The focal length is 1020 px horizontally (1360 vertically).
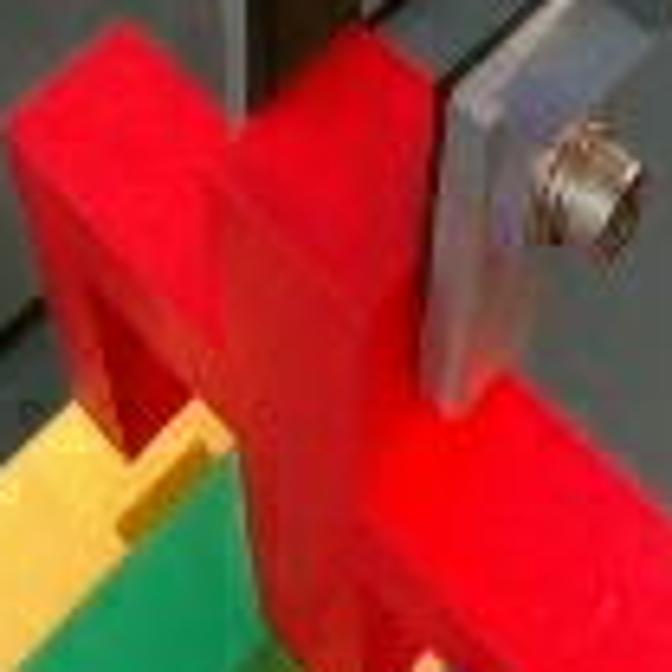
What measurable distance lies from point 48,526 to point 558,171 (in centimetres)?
20.6

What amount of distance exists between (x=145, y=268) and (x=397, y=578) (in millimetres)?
62

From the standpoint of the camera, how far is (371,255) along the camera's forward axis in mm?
134

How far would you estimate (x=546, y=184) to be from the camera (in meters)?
0.116

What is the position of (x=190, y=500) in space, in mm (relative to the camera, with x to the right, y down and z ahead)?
(-37, 31, 253)

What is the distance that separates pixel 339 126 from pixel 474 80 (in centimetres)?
3.3

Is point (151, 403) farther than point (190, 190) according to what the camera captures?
Yes

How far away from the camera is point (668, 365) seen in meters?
0.378

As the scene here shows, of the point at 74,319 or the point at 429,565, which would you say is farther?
the point at 74,319

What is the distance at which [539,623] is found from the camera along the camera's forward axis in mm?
145

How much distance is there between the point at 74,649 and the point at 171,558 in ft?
0.093

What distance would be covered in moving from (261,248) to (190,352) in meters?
0.042

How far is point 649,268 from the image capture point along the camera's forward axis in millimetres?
402

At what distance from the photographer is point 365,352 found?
0.133 m

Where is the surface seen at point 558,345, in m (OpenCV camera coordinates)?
(0.083, 0.003, 0.383)

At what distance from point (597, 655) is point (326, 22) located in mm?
79

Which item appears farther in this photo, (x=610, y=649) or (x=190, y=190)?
(x=190, y=190)

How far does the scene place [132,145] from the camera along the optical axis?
0.194 metres

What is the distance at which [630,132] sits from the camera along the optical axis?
0.439 m

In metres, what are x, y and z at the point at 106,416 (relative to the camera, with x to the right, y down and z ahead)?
(-0.054, 0.014, 0.235)

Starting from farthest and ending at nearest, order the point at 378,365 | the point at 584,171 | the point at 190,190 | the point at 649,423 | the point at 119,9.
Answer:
the point at 119,9 > the point at 649,423 > the point at 190,190 > the point at 378,365 > the point at 584,171

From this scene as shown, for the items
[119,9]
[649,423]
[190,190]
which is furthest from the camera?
[119,9]

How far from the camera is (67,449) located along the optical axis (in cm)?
29.6
